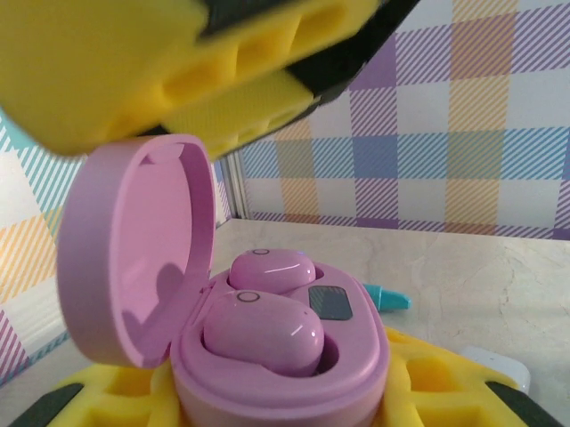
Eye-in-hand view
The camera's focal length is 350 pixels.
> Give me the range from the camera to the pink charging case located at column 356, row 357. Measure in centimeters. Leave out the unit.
5.6
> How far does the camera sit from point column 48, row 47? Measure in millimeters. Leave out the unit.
47
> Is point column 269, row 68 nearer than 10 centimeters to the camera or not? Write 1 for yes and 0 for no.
1
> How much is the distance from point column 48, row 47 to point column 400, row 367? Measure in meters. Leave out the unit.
0.076
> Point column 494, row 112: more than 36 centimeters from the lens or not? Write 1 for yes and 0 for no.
1
